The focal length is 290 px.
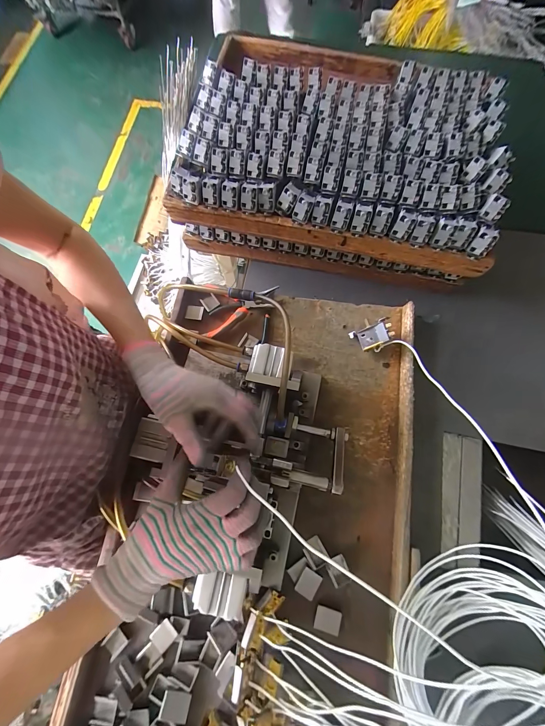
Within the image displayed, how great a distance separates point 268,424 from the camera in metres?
0.40

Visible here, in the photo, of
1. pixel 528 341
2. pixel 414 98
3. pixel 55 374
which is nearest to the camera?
pixel 55 374

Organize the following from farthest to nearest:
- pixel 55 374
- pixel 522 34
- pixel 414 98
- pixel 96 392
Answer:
pixel 522 34, pixel 414 98, pixel 96 392, pixel 55 374

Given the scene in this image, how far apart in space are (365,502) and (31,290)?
1.519ft

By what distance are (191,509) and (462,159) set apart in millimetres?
596

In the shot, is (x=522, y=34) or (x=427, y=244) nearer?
(x=427, y=244)

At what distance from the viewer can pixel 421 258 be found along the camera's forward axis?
1.397 feet

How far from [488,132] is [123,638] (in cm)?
88.2

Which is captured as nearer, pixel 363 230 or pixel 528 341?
pixel 363 230

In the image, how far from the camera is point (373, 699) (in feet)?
0.88

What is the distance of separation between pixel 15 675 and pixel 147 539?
12.5 cm

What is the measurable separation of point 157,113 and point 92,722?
88.55 inches

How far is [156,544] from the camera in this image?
0.853 ft

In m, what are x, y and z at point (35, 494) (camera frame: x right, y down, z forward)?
(-0.207, 0.115, 0.248)

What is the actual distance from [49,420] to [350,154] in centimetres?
50.3

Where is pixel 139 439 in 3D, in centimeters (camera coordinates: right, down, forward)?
(-17.9, 10.3, 38.2)

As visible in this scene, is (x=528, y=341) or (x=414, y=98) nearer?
(x=414, y=98)

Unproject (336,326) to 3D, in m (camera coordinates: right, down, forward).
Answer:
(0.108, -0.061, 0.488)

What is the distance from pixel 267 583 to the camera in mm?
375

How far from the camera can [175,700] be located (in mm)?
350

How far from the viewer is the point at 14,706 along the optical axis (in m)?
0.23

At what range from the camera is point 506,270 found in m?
0.56

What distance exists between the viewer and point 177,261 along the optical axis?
1.25 m
